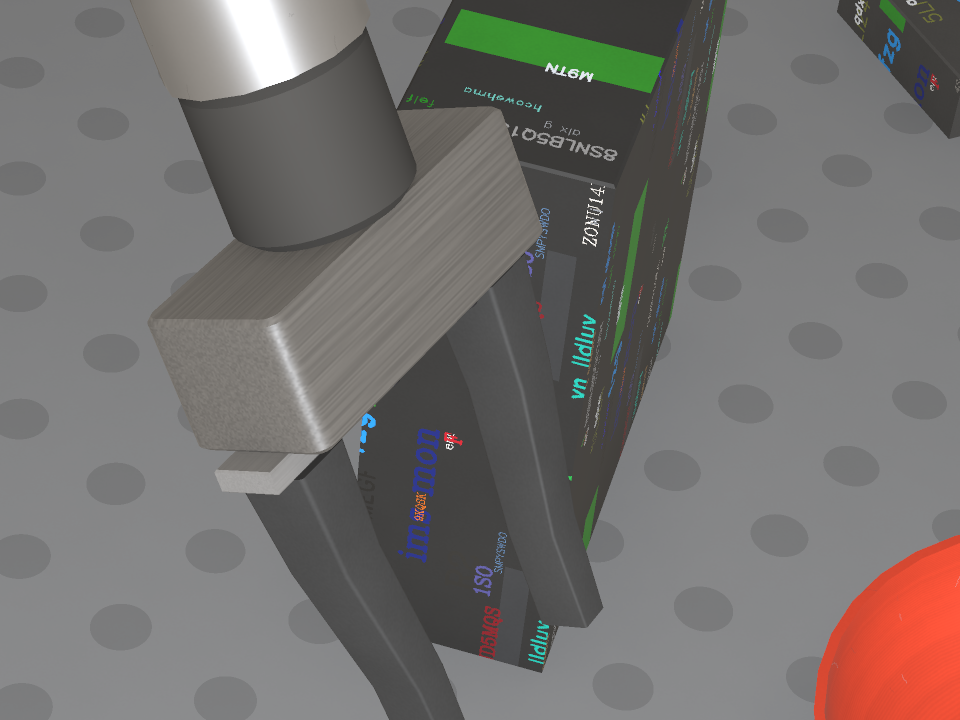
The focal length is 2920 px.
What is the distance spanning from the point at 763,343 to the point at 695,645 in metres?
0.139

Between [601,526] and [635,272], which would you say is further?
[601,526]

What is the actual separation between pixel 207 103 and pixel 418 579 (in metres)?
0.258

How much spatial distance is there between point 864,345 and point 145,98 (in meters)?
0.273

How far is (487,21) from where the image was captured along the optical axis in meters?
0.784

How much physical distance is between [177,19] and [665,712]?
1.063 ft

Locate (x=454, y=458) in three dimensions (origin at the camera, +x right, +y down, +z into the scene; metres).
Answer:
(-0.007, 0.028, 0.819)

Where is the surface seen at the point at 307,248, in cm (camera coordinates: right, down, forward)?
(-3.8, -2.5, 64.5)

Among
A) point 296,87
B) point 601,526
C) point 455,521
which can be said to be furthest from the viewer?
point 601,526

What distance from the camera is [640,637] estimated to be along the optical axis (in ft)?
2.897

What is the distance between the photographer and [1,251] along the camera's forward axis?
0.984m

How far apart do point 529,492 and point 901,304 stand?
0.317m

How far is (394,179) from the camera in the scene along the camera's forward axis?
645 millimetres

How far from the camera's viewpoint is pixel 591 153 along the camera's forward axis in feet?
2.450

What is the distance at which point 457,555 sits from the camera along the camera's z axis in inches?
33.27

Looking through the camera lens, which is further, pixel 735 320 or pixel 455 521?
pixel 735 320

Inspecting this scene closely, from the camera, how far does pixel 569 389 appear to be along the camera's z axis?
0.789 metres

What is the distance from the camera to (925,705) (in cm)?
85.9

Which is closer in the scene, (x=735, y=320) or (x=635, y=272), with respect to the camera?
(x=635, y=272)

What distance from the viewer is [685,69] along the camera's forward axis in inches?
32.63

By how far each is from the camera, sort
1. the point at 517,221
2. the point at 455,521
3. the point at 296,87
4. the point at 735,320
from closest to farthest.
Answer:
the point at 296,87
the point at 517,221
the point at 455,521
the point at 735,320

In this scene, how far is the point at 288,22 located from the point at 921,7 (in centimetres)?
51.1

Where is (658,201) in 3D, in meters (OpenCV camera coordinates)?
(0.052, -0.046, 0.849)
